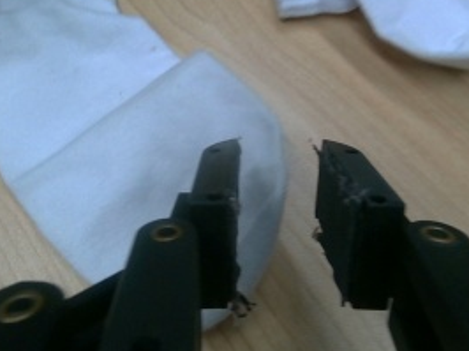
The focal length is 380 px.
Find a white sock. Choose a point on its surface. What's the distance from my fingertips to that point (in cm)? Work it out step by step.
Where the fingertips would meet: at (271, 179), depth ≈ 11.2 cm
White sock: at (97, 115), depth ≈ 14.8 cm
Ahead = object depth − fingertip depth = 14.8 − 11.2 = 3.6 cm
Right of the fingertips ≈ -6.4 cm
Down from the fingertips ≈ -2.2 cm
Distance = √(ahead² + right² + down²) = √(3.6² + (-6.4)² + (-2.2)²) = 7.7 cm
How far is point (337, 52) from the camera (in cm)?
17.1
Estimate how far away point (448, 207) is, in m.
0.141
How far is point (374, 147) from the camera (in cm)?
15.1
